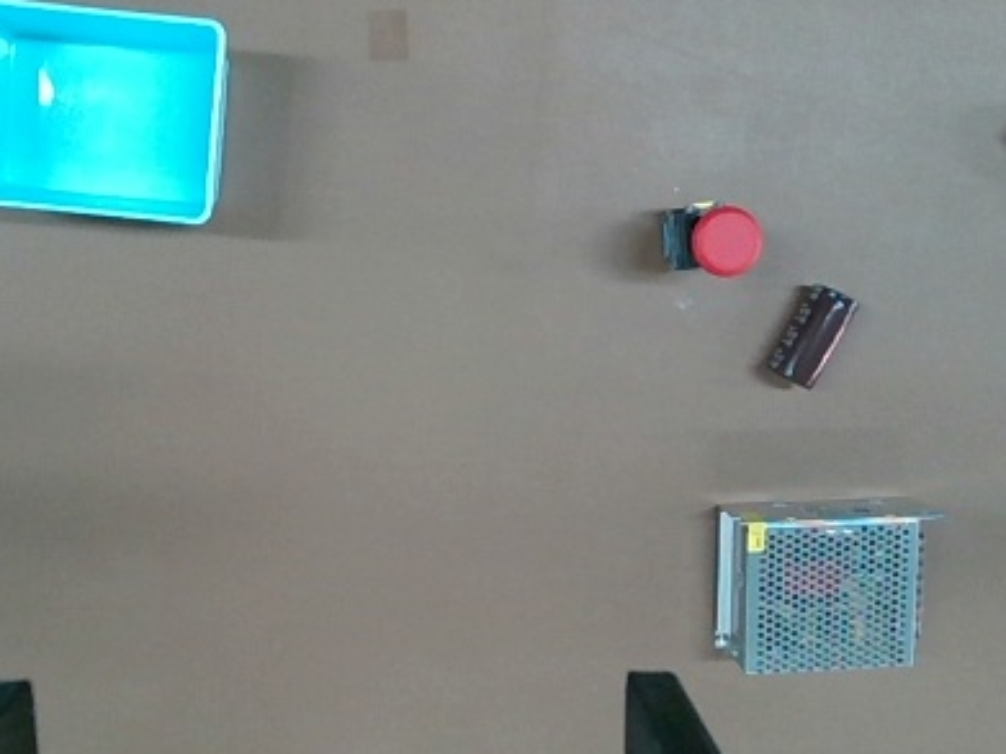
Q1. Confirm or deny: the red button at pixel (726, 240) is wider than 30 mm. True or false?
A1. true

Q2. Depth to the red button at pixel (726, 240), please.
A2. ~0.543 m

